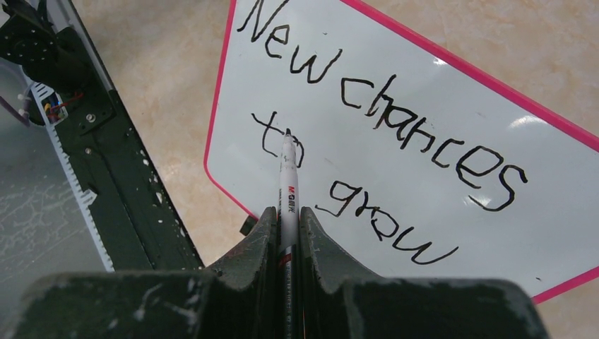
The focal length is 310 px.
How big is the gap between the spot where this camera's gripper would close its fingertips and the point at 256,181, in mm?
221

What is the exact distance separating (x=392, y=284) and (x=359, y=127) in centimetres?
23.2

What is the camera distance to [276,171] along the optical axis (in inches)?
13.27

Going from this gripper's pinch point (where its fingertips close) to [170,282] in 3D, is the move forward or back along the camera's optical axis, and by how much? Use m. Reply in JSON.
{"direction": "back", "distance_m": 0.117}

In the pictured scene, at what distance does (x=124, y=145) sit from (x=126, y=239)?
145 mm

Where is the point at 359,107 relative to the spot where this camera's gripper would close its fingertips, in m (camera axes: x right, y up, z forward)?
(0.053, 0.073, 0.099)

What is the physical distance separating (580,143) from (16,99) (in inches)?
29.45

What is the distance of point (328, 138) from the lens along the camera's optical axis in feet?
0.912

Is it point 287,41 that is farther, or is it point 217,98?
point 217,98

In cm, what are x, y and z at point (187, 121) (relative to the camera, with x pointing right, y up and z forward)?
(-17.3, 7.9, 47.0)

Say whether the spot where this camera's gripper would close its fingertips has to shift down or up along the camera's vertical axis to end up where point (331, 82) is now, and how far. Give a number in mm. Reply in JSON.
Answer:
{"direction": "up", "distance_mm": 95}

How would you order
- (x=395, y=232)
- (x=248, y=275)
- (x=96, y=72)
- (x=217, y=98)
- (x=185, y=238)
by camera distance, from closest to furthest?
1. (x=248, y=275)
2. (x=395, y=232)
3. (x=217, y=98)
4. (x=185, y=238)
5. (x=96, y=72)

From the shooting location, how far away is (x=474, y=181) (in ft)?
0.726

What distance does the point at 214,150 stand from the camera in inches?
15.10

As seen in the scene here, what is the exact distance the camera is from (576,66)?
39.9cm

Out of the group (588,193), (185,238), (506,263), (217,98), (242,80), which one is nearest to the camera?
(588,193)

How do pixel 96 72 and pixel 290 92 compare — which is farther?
pixel 96 72

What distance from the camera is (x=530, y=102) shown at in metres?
0.185

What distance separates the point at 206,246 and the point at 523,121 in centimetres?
38.9

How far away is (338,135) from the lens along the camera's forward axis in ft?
0.887

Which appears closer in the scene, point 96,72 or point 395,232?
point 395,232

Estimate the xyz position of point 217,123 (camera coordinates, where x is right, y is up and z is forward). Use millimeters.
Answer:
(-95, 57, 356)

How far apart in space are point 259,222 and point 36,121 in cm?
59.1

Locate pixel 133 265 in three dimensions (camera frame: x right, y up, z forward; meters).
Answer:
(-0.240, -0.135, 0.436)

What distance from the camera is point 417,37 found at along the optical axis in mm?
202

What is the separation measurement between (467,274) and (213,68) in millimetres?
436

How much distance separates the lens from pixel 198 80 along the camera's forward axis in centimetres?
48.0
